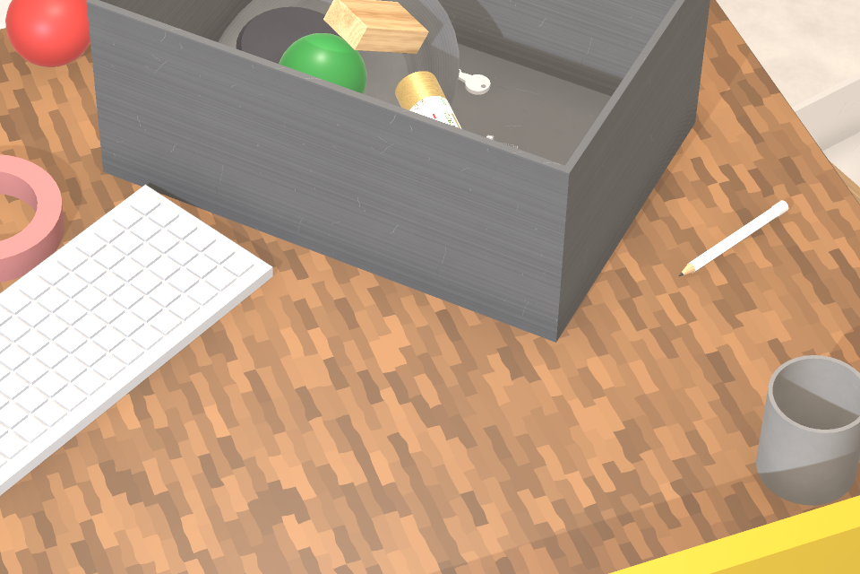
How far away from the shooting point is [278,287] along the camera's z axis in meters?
1.98

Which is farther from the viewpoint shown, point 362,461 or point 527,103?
point 527,103

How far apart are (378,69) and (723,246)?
29.8cm

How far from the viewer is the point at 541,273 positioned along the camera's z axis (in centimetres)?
190.1

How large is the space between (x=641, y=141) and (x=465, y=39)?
239mm

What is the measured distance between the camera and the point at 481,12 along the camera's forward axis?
212.3 centimetres

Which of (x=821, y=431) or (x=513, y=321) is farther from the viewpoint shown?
(x=513, y=321)

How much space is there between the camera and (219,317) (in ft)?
6.39

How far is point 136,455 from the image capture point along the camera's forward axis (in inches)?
73.41

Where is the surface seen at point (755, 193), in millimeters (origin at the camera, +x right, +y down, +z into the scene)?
(248, -71, 2052)

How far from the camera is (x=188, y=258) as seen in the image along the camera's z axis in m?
1.97

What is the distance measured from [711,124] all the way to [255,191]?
37.2 cm

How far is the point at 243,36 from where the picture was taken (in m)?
2.04

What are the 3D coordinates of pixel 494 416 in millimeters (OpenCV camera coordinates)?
(45, 91, 1894)

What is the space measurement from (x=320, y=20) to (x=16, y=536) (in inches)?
19.06

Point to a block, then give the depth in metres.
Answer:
(376, 26), 1.974 metres

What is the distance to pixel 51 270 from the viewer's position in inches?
77.18

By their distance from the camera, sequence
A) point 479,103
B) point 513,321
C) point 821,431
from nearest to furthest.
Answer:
point 821,431, point 513,321, point 479,103
